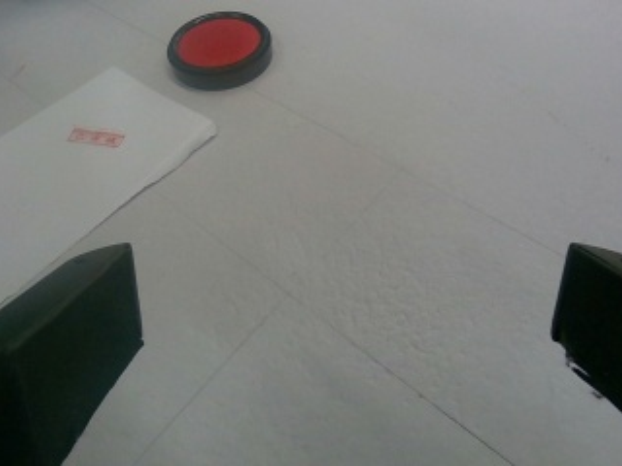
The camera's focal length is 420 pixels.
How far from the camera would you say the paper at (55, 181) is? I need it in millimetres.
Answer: 234 mm
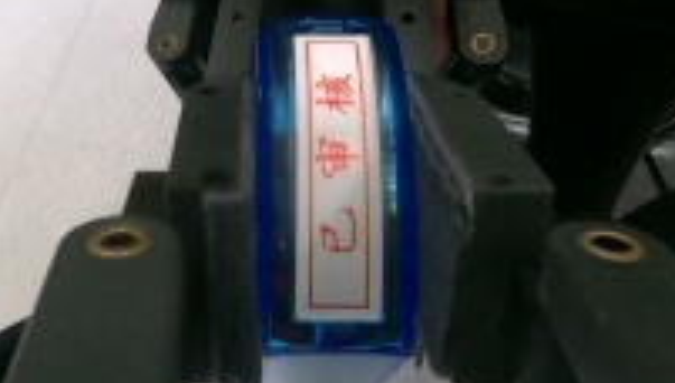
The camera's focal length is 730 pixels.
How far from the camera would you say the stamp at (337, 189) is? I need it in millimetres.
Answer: 84 mm
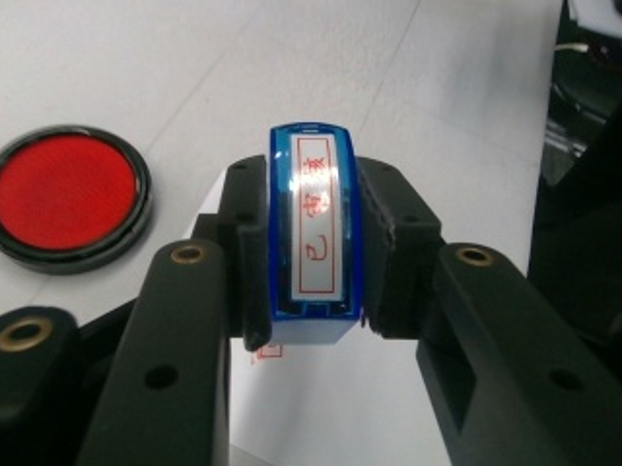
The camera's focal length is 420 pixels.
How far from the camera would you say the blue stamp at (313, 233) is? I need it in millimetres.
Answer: 85 mm
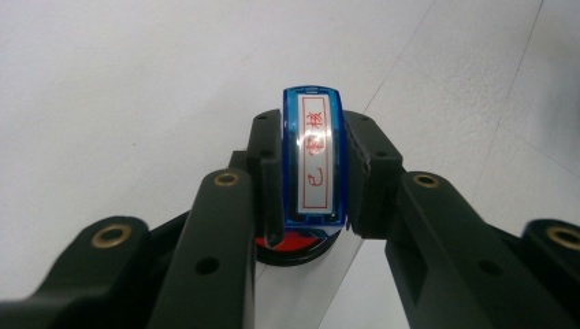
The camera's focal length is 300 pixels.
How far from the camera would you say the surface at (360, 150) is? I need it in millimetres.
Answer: 87 mm
